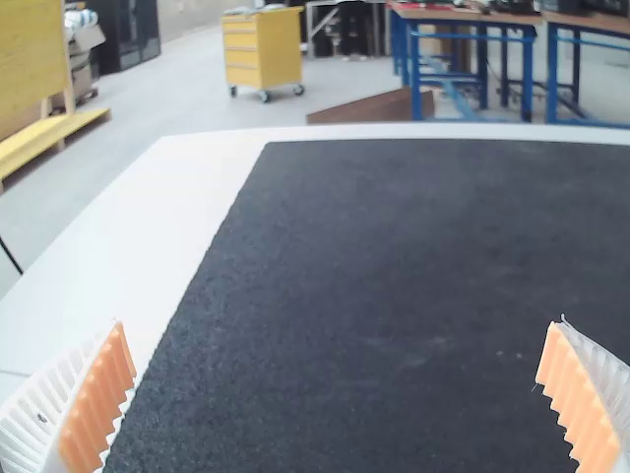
> depth of the spot at pixel (x=11, y=153)
Report lengths in metres.
2.75 m
> What depth would a depth sensor at the camera report for the spot at pixel (x=284, y=405)? Report lengths in metres.
0.31 m
> Need depth of the spot at pixel (x=52, y=149) from the camera. Report lengths in metres.
2.87 m
